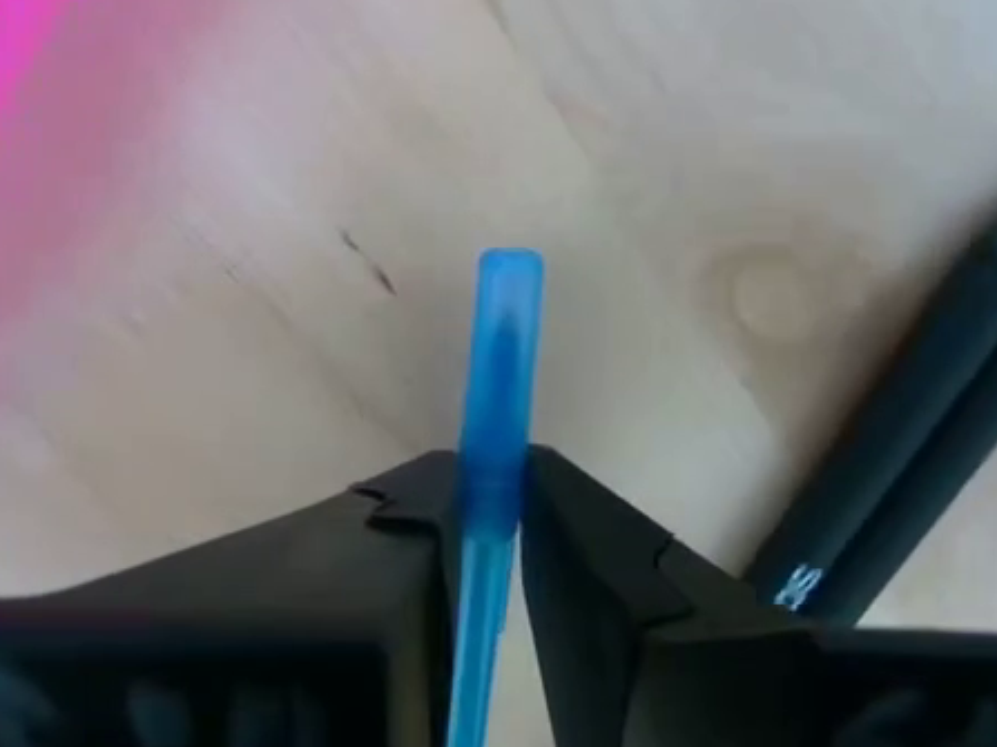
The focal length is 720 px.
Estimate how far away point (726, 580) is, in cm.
6.9
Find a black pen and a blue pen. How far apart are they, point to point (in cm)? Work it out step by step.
Black pen: at (982, 297), depth ≈ 10.0 cm
Blue pen: at (511, 266), depth ≈ 10.3 cm
Offset in the image plane ≈ 6.6 cm
Depth offset = 10.3 − 10.0 = 0.3 cm
Straight-line distance = √(offset in the image plane² + depth offset²) = √(6.6² + 0.3²) = 6.6 cm
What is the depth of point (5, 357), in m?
0.113
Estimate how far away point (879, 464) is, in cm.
10.6
